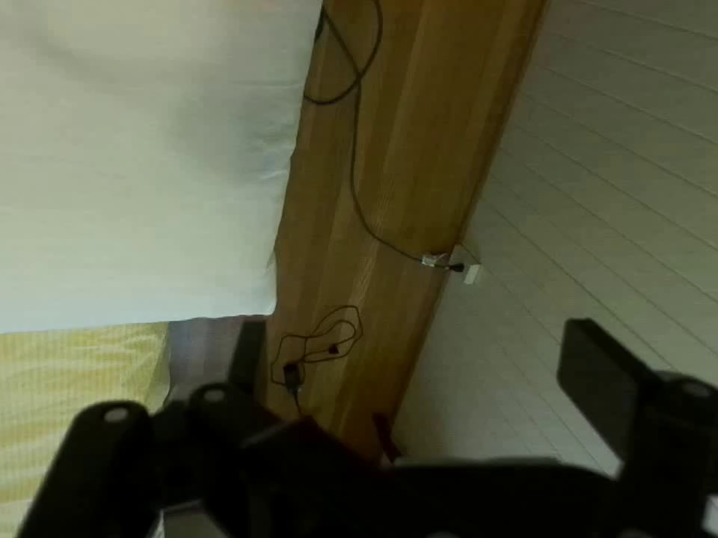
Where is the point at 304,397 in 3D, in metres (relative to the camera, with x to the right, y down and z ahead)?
(-0.201, 0.468, 1.973)

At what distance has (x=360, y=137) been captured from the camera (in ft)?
4.664

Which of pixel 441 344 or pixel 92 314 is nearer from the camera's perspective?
pixel 92 314

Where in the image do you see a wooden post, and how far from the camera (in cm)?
[402,211], 161.6 cm

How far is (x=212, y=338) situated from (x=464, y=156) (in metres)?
0.916

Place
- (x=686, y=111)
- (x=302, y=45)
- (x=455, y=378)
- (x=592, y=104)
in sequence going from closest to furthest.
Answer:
(x=302, y=45) < (x=686, y=111) < (x=592, y=104) < (x=455, y=378)

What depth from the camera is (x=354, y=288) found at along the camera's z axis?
173.4 centimetres

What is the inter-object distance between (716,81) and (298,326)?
1.214 metres

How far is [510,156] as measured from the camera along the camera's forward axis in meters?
1.520

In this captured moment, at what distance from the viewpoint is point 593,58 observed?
4.100 feet

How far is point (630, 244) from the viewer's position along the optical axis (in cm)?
120.0

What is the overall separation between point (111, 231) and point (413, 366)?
174.4cm

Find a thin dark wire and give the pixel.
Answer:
(353, 181)

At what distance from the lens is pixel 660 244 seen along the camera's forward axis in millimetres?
1138

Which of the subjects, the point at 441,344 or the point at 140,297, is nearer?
the point at 140,297

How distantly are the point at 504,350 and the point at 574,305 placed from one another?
300 millimetres

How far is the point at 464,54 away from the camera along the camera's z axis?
54.42 inches

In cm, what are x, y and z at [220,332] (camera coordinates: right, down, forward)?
(-42.5, 19.6, 164.5)

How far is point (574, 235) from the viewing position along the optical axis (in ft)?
4.378
